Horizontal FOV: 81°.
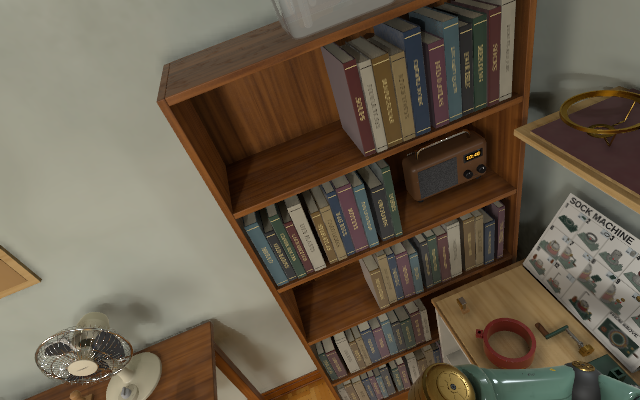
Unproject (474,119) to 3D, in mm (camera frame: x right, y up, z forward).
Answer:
(400, 208, 972)

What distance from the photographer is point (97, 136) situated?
1.012 meters

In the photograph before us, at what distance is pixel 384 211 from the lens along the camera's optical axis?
3.565 feet

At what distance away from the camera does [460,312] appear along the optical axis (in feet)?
4.117

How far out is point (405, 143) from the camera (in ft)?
3.139

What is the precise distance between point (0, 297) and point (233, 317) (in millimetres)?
774

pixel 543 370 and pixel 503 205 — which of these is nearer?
pixel 543 370

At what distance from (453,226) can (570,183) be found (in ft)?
1.459

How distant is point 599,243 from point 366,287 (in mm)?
752

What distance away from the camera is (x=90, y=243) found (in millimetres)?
1189

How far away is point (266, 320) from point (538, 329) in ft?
3.385

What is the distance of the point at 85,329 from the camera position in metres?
1.126

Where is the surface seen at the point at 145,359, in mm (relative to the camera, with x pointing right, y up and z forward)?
(-659, -602, 1418)

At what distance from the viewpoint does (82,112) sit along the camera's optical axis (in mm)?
969

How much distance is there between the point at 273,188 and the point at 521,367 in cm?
85.9

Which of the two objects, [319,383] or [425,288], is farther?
[319,383]

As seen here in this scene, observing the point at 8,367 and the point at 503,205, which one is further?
the point at 8,367

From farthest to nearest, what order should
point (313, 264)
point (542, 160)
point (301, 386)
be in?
1. point (301, 386)
2. point (542, 160)
3. point (313, 264)

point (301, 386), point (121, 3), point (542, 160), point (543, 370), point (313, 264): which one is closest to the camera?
point (543, 370)

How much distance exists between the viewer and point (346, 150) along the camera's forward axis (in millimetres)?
1008

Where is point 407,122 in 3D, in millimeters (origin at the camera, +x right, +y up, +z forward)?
(217, 192, 932)

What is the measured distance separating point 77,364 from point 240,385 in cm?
74.6

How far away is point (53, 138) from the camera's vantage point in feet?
3.232
